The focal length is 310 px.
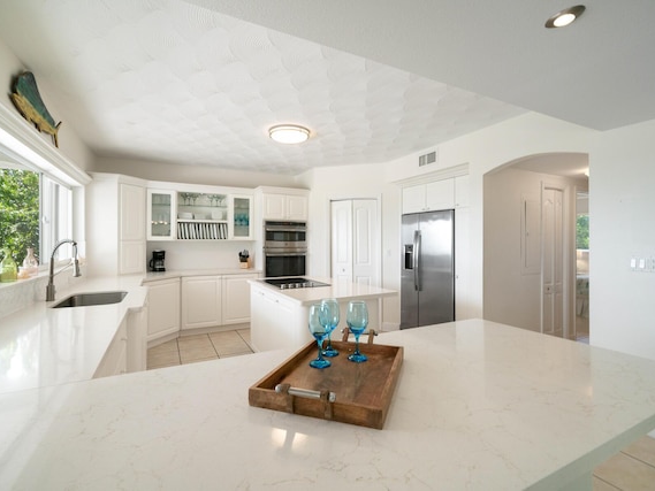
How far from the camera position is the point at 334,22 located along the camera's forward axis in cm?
127

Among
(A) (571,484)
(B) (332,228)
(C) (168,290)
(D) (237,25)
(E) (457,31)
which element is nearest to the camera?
(A) (571,484)

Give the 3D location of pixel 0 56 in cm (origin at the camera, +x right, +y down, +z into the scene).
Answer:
(-201, -116, 186)

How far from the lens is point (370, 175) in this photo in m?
5.01

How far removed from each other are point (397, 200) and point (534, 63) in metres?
3.42

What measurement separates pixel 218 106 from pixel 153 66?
720 millimetres

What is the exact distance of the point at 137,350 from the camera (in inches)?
91.8

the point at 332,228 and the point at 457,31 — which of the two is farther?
the point at 332,228

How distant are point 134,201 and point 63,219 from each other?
2.74ft

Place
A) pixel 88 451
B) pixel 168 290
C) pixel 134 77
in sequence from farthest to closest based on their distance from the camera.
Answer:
pixel 168 290
pixel 134 77
pixel 88 451

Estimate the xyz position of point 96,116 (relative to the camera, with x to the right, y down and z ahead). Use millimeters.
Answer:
(-2334, -1298, 3079)

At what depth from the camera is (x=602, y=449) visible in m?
0.71

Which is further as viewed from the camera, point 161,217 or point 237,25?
point 161,217

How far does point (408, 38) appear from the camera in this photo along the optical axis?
139 centimetres

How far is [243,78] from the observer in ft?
7.95

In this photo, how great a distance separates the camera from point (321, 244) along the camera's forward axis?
5242 millimetres

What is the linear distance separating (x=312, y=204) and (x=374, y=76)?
305 cm

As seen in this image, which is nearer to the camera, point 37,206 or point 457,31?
point 457,31

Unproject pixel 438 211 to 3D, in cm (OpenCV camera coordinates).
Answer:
(148, -46, 427)

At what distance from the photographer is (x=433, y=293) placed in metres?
4.31

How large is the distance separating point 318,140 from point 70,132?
109 inches

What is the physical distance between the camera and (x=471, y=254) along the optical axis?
12.3 feet

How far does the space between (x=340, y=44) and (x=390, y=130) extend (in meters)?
2.29
